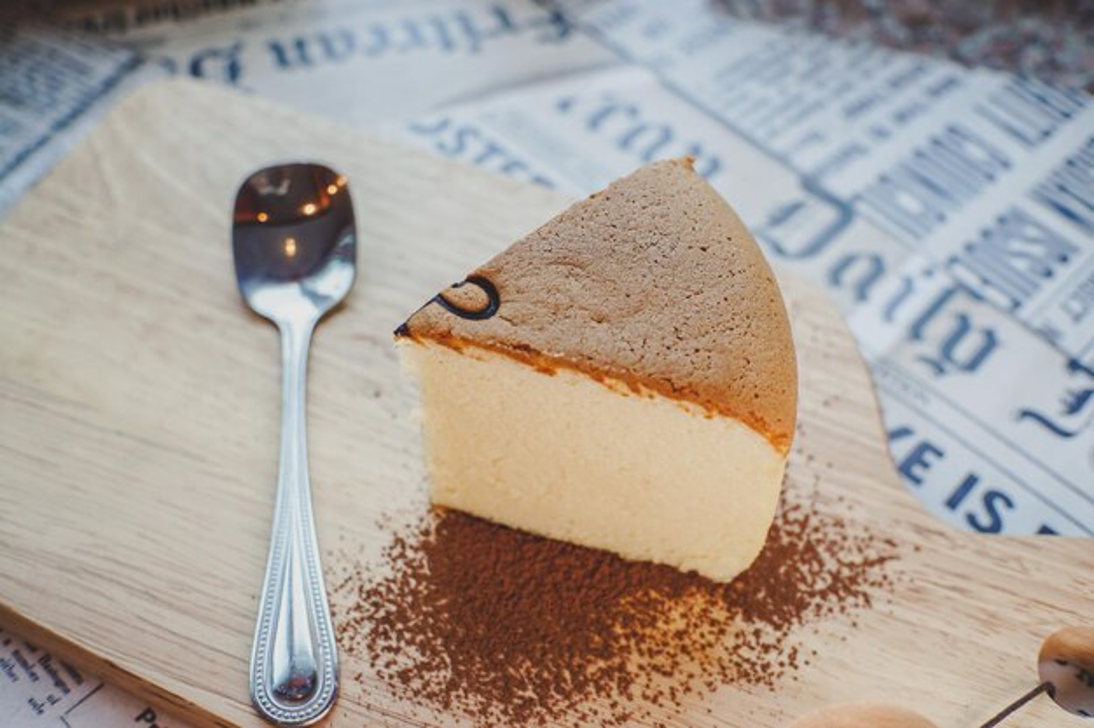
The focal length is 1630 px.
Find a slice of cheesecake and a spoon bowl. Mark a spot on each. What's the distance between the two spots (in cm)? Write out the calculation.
Slice of cheesecake: pixel (616, 379), depth ~ 34.2 cm
Spoon bowl: pixel (294, 241), depth ~ 42.3 cm
Difference in the image plane ~ 8.7 cm
Depth difference = 42.3 - 34.2 = 8.1 cm
Straight-line distance = sqrt(difference in the image plane**2 + depth difference**2) = sqrt(8.7**2 + 8.1**2) = 11.9 cm
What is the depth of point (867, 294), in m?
0.45
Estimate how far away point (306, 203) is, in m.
0.43
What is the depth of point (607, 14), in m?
0.55
